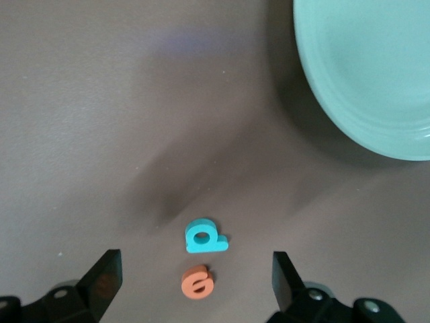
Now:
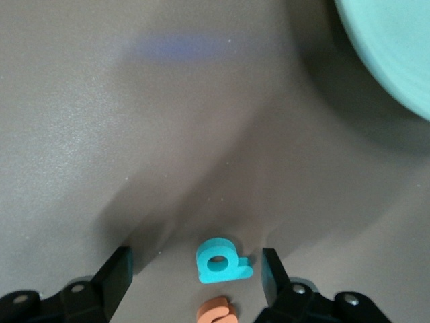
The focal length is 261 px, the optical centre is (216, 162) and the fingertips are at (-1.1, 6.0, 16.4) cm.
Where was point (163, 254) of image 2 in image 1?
[159, 228]
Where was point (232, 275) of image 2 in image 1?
[212, 248]
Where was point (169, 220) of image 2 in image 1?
[167, 203]
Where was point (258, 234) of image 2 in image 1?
[234, 218]
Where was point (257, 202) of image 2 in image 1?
[235, 193]
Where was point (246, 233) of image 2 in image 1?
[225, 216]
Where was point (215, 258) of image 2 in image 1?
[200, 234]
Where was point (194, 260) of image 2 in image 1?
[183, 234]
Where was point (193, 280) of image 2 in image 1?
[181, 250]
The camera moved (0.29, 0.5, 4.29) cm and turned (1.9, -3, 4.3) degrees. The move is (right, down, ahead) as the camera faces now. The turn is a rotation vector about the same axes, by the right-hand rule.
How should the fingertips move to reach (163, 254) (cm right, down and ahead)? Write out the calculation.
In image 1: (159, 228)
Lens distortion: small
With the camera's turn undone = (159, 228) rotated by (-1.9, 3, -4.3) degrees = (178, 240)
Shift in x = 178 - 163 = 15 px
Pixels from centre = 178 - 216 = -38 px
Depth = (focal length * move right - pixels from centre * move ahead) / shift = (261 * 0.29 - (-38) * 4.29) / 15 = (75.69 - (-163.02)) / 15 = 238.71 / 15 = 15.9 cm
Right of the camera = (x - centre x) * depth / focal length = (163 - 216) * 15.9 / 261 = -3.2 cm
Down from the camera = (y - centre y) * depth / focal length = (254 - 162) * 15.9 / 261 = 5.6 cm
Offset = (right, down, depth) - fingertips = (-3.2, 5.6, 15.9) - (-1.1, 6.0, 16.4) = (-2.1, -0.4, -0.5) cm
Would the fingertips close on that exact spot? maybe
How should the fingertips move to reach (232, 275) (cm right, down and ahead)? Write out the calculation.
In image 1: (212, 248)
Lens distortion: small
With the camera's turn undone = (212, 248) rotated by (-1.9, 3, -4.3) degrees = (233, 257)
Shift in y = 257 - 275 = -18 px
Pixels from centre = 257 - 162 = 95 px
Depth = (focal length * move down - pixels from centre * move ahead) / shift = (261 * 0.5 - 95 * 4.29) / (-18) = (130.5 - 407.55) / (-18) = -277.05 / (-18) = 15.4 cm
Right of the camera = (x - centre x) * depth / focal length = (232 - 216) * 15.4 / 261 = 0.9 cm
Down from the camera = (y - centre y) * depth / focal length = (275 - 162) * 15.4 / 261 = 6.7 cm
Offset = (right, down, depth) - fingertips = (0.9, 6.7, 15.4) - (-1.1, 6.0, 16.4) = (2.0, 0.7, -1.0) cm
Would the fingertips close on that exact spot? yes
